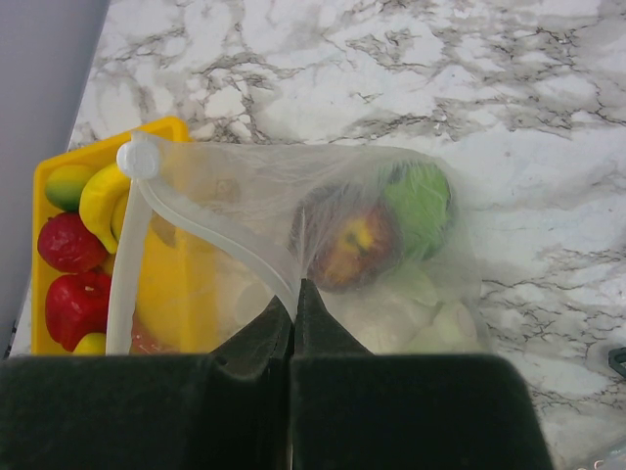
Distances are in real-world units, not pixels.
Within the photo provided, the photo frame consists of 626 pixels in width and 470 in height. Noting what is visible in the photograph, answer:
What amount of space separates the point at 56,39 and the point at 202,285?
45.5 cm

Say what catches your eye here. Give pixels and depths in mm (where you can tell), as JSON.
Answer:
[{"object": "dark red fruit", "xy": [352, 245]}, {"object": "whitish zipper strip", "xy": [196, 220]}, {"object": "green striped ball", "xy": [419, 204], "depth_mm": 334}]

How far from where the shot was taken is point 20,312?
0.616 meters

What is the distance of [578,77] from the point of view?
1.014 feet

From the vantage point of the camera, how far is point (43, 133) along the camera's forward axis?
22.89 inches

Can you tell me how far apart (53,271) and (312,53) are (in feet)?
1.353

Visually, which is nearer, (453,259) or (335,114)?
(453,259)

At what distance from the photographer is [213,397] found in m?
0.038

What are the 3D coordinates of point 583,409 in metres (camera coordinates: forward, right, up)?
(0.285, 0.202, -0.130)

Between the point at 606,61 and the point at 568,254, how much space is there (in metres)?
0.157

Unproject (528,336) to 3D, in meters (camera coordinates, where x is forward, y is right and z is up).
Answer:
(0.305, 0.171, -0.079)

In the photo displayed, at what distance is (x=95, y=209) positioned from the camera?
43.9 cm

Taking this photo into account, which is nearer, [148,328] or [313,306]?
[313,306]

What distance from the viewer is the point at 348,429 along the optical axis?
3.0 cm

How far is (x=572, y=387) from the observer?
289mm

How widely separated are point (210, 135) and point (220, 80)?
0.068m

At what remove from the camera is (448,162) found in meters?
0.344

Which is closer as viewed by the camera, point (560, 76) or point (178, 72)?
point (560, 76)
